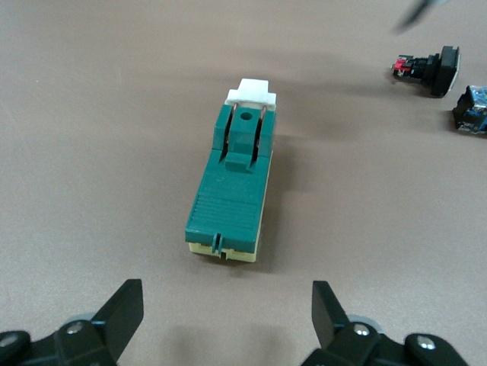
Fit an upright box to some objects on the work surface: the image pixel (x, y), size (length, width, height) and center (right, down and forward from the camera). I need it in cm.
- teal plastic relay module: [224, 219], [13.6, 4.2, 4.7], [-0.2, -1.4, 21.4] cm

